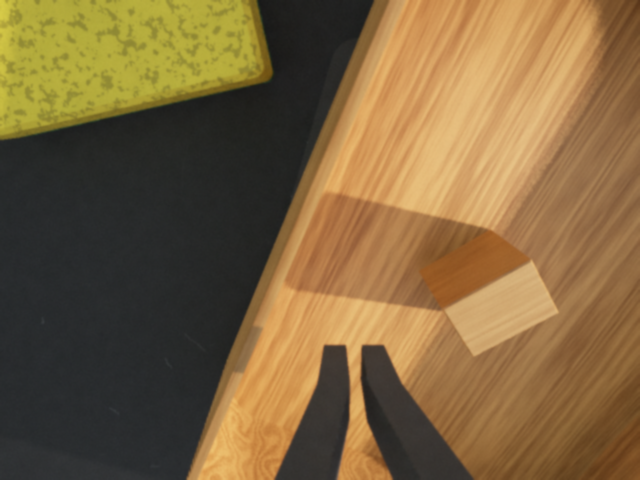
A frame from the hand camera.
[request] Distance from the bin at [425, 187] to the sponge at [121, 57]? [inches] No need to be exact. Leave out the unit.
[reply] 5
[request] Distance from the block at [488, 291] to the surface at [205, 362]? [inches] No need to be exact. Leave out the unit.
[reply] 6
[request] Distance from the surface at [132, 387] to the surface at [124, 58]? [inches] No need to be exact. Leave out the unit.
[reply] 7
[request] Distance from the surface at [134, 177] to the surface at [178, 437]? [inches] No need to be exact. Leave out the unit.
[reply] 6
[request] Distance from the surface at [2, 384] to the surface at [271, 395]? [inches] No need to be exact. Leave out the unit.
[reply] 6
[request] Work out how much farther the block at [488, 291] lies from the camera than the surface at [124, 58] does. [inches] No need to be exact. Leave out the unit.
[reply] 1
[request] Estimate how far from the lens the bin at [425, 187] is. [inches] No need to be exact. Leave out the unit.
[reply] 7
